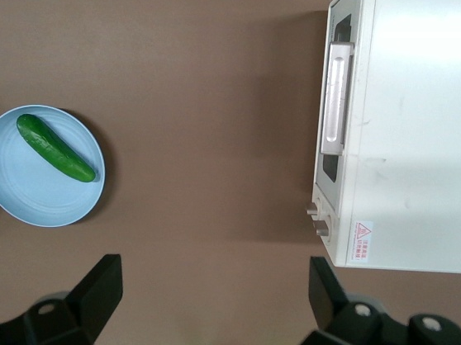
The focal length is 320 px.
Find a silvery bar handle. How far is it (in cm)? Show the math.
Location: (341, 51)
Endpoints: (329, 153), (342, 42)
Span in pixels = sqrt((342 - 329)^2 + (153 - 42)^2) = 112 px
True span: about 13.3 cm
Distance = focal length * true span / span in pixels = 320 * 13.3 / 112 = 38.0 cm
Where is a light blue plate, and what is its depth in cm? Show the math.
Location: (42, 196)
Endpoints: (42, 106), (42, 226)
Span in pixels = 226 - 106 = 120 px
True span: about 22.4 cm
Distance = focal length * true span / span in pixels = 320 * 22.4 / 120 = 59.7 cm
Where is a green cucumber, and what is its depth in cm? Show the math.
Location: (35, 130)
Endpoints: (19, 116), (87, 182)
Span in pixels = sqrt((87 - 19)^2 + (182 - 116)^2) = 95 px
True span: about 16.0 cm
Distance = focal length * true span / span in pixels = 320 * 16.0 / 95 = 53.9 cm
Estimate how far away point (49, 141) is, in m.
0.548
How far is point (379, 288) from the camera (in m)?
0.631
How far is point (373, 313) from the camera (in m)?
0.093
